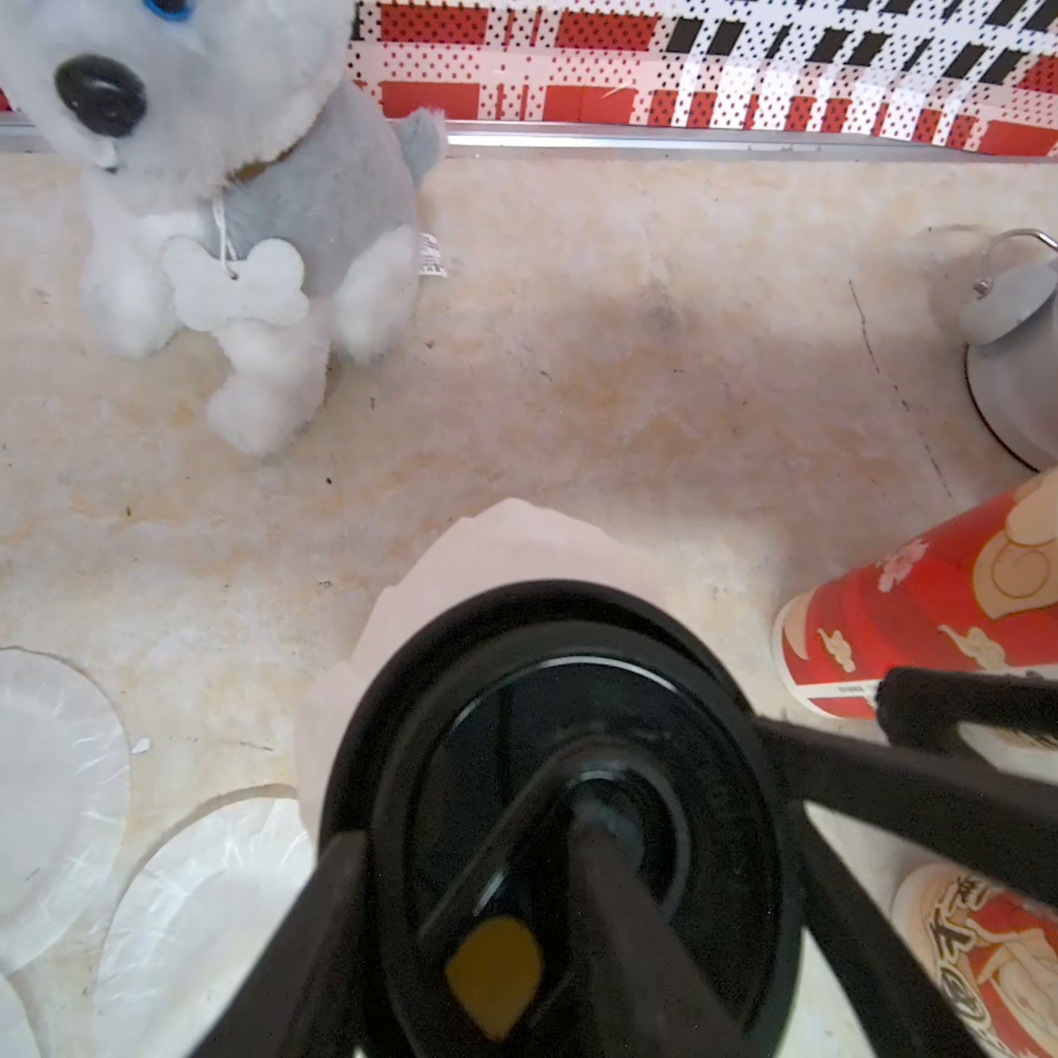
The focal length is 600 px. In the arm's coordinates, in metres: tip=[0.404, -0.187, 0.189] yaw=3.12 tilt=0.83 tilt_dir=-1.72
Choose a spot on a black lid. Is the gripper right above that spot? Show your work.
Black lid: pixel (557, 716)
Spot straight below the gripper: (468, 859)
Gap right in the picture ≈ 0.015 m
Gap up in the picture ≈ 0.020 m
Picture right, in the arm's axes = (cos(yaw), sin(yaw)) = (cos(3.12), sin(3.12)) = (-1.000, 0.022)
Picture up, in the arm's axes = (-sin(yaw), cos(yaw)) = (-0.022, -1.000)
Move = gap right * picture right + gap up * picture up = 0.015 * (-1.000, 0.022) + 0.020 * (-0.022, -1.000) = (-0.015, -0.020) m
Goal = tip + move = (0.404, -0.187) + (-0.015, -0.020) = (0.389, -0.207) m
Length of the move = sqrt((-0.015)^2 + (-0.020)^2) = 0.025 m
Lined up (within 0.02 m)? 0.025 >= 0.02, so no
